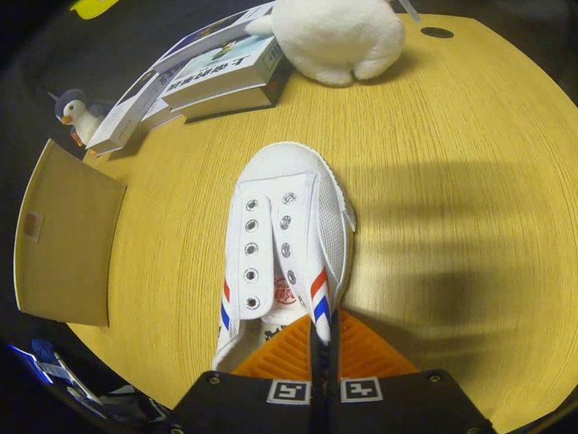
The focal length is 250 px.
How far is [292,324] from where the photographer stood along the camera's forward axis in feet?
0.403

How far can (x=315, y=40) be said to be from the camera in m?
0.181

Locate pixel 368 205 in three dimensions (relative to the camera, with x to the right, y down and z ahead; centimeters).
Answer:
(6.0, -1.0, 18.1)

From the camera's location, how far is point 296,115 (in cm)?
24.7

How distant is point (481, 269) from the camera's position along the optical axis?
12.9 cm

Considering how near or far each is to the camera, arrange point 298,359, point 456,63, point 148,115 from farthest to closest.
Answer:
1. point 148,115
2. point 456,63
3. point 298,359

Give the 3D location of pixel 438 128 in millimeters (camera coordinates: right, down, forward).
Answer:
(129, -91, 176)

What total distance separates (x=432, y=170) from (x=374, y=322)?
0.460ft

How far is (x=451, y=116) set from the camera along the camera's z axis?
17.5 cm

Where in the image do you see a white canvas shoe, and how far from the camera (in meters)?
(286,238), 0.144 meters

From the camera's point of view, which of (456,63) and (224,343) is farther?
(456,63)

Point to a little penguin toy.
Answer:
[75,115]

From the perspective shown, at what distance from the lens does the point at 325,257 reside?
13.3cm

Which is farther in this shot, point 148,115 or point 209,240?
point 148,115

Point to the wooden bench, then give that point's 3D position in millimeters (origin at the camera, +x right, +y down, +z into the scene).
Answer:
(476, 185), at (142, -29, 148)

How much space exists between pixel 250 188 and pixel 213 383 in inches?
5.40

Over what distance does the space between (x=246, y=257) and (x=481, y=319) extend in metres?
0.165

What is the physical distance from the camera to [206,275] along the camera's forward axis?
22.1 cm

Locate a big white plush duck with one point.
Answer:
(337, 23)

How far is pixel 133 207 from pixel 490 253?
0.430m

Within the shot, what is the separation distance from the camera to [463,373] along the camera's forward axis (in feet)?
0.348
